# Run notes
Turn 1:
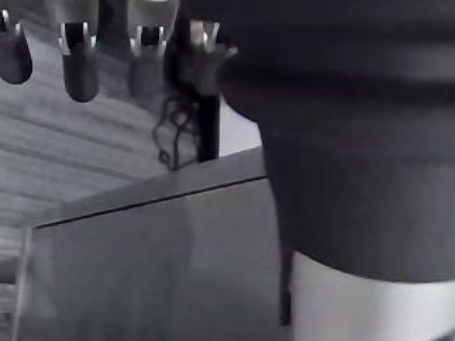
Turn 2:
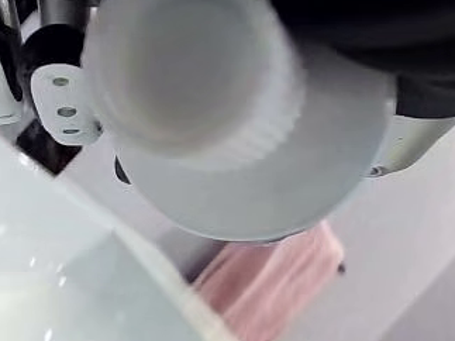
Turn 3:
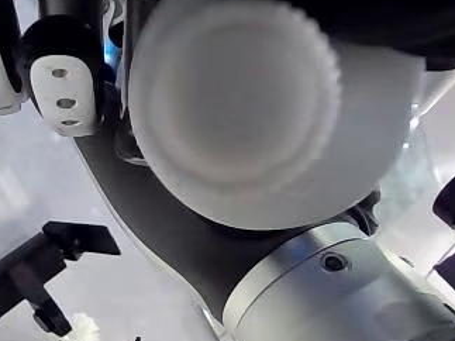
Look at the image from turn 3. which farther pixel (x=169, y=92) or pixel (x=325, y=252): pixel (x=325, y=252)
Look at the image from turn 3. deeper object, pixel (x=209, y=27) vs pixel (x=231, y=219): pixel (x=231, y=219)
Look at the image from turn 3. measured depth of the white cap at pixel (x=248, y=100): 2.7 in
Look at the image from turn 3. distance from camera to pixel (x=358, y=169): 2.9 in
